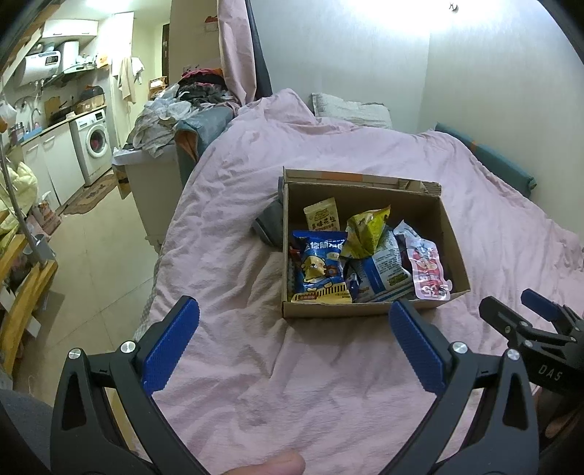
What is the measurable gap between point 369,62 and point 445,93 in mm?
642

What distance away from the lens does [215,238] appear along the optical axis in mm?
429

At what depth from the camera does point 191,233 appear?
40.7 centimetres

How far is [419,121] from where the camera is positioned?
1585 millimetres

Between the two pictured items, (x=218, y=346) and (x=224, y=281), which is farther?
(x=224, y=281)

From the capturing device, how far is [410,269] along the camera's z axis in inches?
11.75

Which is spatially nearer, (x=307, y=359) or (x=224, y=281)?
(x=307, y=359)

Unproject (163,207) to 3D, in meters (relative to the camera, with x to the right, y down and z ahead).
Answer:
(-0.545, -0.115, 0.830)

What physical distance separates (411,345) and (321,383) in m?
0.207

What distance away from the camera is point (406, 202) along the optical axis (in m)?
0.365

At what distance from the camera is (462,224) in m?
0.505

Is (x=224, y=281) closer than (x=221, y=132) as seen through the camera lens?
Yes

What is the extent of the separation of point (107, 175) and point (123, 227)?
4.470 ft

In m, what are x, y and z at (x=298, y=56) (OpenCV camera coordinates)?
(0.033, -1.301, 1.268)

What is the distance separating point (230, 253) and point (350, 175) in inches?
12.83

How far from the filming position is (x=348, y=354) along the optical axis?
0.885 feet

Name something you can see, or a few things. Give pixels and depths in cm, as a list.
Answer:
- bed (237,365): 24.5 cm

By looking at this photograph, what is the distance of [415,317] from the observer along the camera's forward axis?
0.277ft
